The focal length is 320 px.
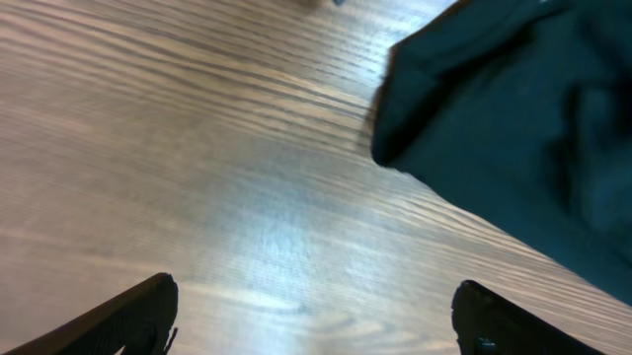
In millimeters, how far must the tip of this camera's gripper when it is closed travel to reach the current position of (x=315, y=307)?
166

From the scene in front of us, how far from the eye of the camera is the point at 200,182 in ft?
0.70

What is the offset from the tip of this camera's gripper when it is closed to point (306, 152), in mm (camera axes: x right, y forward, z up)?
(-6, 107, 50)

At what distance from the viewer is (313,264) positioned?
233 millimetres

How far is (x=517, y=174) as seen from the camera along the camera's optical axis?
199mm

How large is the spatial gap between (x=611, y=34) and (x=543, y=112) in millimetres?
47

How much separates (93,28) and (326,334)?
263mm

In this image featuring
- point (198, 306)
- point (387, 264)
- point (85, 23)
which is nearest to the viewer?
point (85, 23)

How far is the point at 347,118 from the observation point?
19.3 centimetres

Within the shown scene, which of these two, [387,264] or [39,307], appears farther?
[39,307]

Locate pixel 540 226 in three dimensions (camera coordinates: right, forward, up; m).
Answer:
(0.147, 0.210, -0.032)

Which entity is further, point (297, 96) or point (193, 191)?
point (193, 191)

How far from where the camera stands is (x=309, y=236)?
0.22 metres

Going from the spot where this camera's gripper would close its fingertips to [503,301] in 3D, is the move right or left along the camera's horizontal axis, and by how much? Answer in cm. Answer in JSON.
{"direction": "right", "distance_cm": 4.5}

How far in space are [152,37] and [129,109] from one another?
4.7 centimetres

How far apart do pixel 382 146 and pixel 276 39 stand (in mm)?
86

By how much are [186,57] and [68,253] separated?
178 mm

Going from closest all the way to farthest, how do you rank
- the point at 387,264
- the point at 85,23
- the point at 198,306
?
the point at 85,23 < the point at 387,264 < the point at 198,306

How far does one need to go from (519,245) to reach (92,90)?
295mm

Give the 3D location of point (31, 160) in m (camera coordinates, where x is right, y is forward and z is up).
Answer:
(-0.192, 0.213, 0.012)

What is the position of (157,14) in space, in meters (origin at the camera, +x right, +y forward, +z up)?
(-0.089, 0.177, 0.091)

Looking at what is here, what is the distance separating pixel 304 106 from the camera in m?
0.19

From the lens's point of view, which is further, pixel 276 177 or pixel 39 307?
pixel 39 307

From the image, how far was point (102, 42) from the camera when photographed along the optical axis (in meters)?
0.18

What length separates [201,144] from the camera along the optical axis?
20.3 cm

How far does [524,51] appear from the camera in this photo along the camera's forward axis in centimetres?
17.3

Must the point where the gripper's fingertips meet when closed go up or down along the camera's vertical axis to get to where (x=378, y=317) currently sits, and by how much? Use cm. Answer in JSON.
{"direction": "down", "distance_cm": 7.4}
